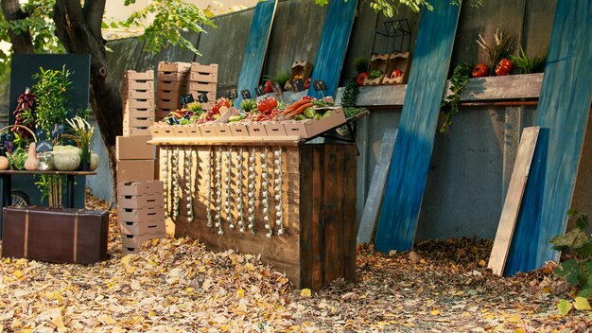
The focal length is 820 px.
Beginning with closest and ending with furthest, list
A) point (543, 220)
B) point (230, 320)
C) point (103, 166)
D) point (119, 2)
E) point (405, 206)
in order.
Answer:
point (230, 320) → point (543, 220) → point (405, 206) → point (103, 166) → point (119, 2)

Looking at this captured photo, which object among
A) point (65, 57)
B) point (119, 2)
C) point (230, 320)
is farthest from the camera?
point (119, 2)

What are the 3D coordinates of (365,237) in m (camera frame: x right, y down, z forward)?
(0.70, 0.72, 8.20)

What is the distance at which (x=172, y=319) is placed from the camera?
17.5 ft

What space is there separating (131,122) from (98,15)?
2.14 metres

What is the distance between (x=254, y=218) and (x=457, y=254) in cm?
213

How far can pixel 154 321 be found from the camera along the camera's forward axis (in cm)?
523

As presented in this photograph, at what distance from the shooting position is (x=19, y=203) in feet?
32.6

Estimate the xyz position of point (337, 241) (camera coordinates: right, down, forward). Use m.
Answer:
(0.32, 0.58, 6.33)

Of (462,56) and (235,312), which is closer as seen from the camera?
(235,312)

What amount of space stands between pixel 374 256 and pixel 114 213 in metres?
4.78

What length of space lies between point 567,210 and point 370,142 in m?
2.86

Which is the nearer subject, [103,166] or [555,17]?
[555,17]

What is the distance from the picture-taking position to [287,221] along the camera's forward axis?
20.1 ft

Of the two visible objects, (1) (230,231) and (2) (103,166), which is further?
(2) (103,166)

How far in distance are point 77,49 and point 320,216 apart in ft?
16.8

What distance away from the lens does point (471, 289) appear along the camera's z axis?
20.5ft

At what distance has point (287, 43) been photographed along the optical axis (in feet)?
33.3

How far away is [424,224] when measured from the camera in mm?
8234

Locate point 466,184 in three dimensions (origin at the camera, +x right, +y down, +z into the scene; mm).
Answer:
(1640, 177, 7840)

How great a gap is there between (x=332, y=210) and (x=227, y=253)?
1.05 m

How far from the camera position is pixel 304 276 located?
20.0 feet

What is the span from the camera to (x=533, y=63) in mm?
7168
